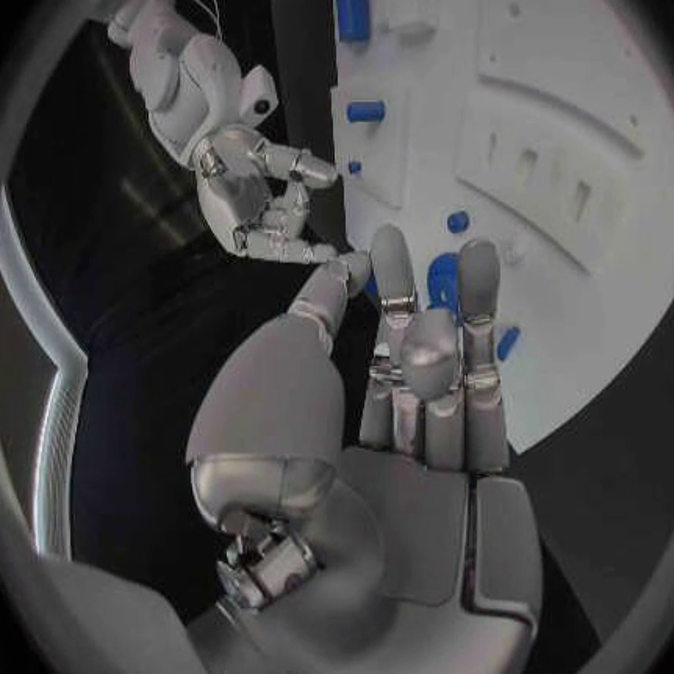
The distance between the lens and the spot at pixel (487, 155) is 10.2 cm.
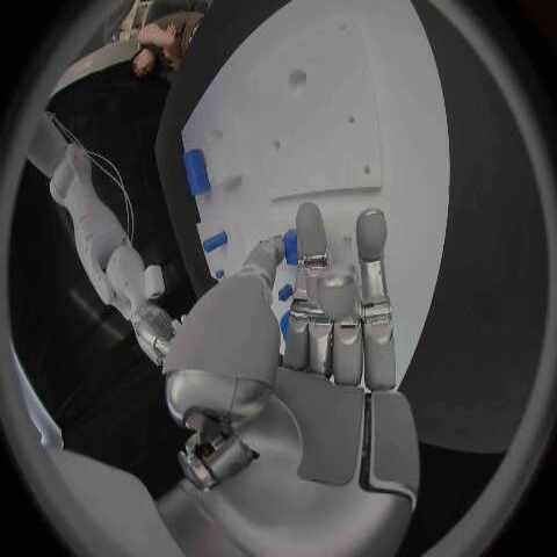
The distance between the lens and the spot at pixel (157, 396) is 72.7 cm.
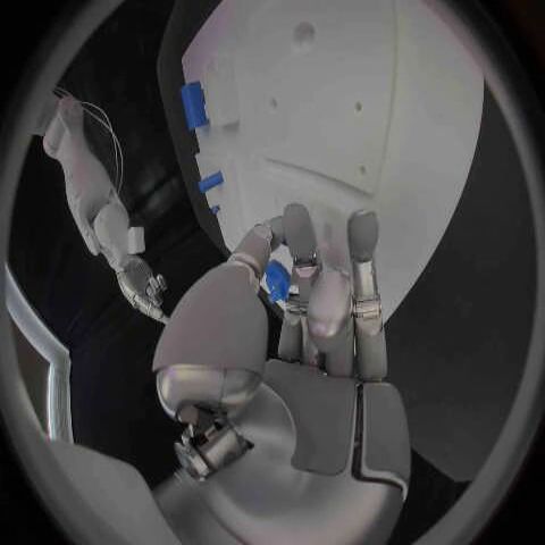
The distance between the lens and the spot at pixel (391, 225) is 8.8 cm.
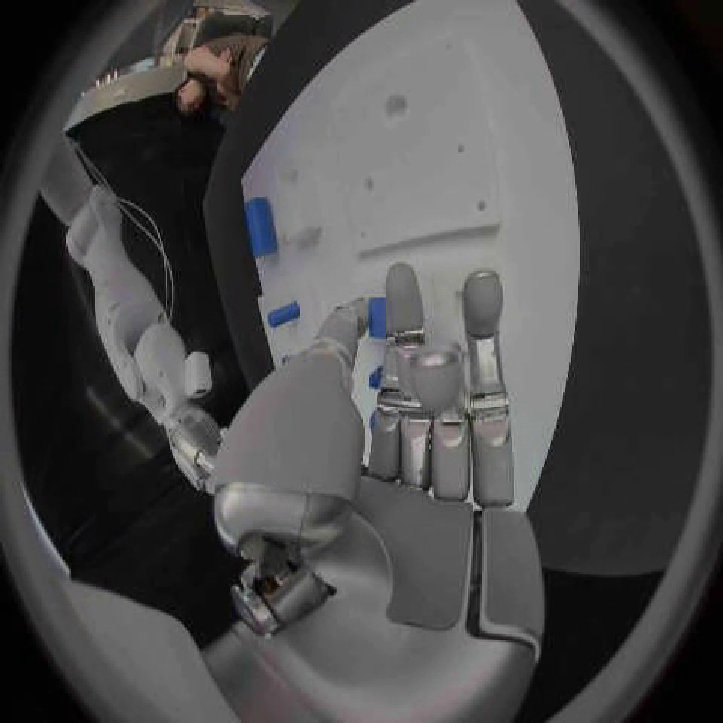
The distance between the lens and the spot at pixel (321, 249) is 19.6 cm.
